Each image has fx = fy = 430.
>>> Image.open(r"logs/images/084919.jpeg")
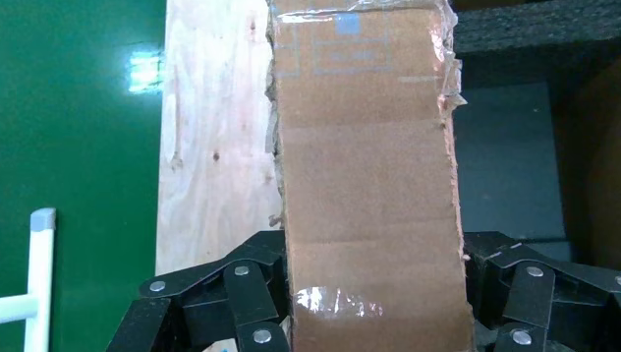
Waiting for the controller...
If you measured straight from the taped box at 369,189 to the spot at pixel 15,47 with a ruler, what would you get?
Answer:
124.7 cm
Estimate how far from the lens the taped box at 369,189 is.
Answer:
12.1 cm
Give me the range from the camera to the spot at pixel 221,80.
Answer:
94.1 cm
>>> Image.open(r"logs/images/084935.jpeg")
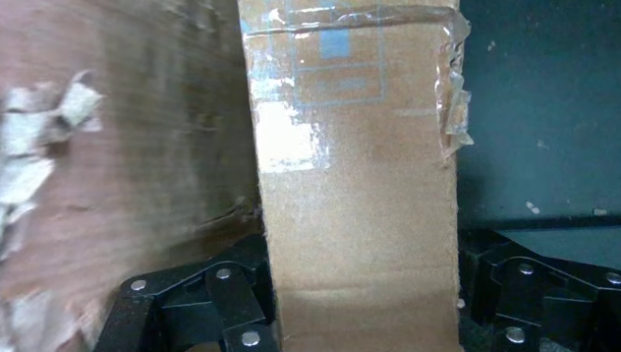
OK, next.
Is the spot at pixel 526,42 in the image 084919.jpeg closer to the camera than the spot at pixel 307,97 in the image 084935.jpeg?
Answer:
no
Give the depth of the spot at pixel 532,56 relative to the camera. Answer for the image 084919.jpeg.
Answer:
35.8 cm
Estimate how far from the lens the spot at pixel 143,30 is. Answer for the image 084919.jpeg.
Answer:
101.3 cm
